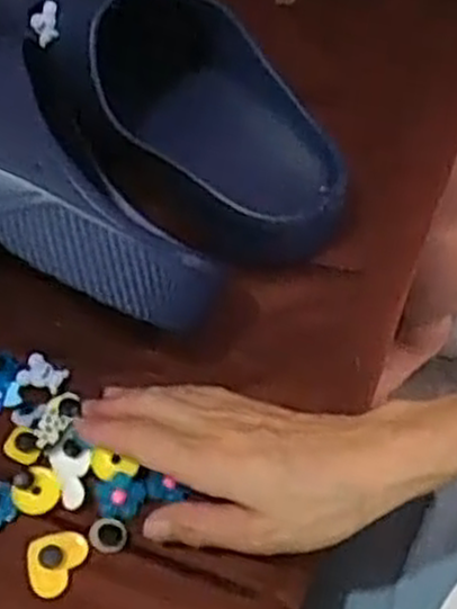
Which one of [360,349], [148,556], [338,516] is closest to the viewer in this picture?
[338,516]

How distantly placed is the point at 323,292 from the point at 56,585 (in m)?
0.218

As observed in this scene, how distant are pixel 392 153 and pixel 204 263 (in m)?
0.196

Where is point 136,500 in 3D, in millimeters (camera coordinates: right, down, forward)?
(-47, 100, 458)

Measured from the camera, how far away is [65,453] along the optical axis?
47.0 cm

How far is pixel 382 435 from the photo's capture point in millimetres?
401

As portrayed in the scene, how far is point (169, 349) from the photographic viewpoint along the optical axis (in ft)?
1.677

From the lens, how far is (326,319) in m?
0.524

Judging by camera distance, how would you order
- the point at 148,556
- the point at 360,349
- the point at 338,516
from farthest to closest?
the point at 360,349 → the point at 148,556 → the point at 338,516

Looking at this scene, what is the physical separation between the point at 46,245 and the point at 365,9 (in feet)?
1.131

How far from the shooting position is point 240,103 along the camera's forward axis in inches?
21.68

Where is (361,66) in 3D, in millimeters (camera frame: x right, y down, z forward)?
(95, -168, 643)

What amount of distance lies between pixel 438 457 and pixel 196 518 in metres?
0.115

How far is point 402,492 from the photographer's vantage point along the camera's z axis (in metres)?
0.392

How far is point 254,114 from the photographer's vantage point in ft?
1.800

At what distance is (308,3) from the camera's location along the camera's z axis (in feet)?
2.156

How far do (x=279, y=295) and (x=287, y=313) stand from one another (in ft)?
0.039

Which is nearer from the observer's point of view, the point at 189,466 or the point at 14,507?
the point at 189,466

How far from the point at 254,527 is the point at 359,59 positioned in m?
0.373

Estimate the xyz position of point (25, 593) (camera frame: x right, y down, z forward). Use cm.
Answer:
(-10.0, 14.2, 44.1)

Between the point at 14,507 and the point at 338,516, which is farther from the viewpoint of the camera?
the point at 14,507

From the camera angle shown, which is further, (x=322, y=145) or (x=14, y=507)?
(x=322, y=145)

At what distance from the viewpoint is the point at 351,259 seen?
53.2 cm
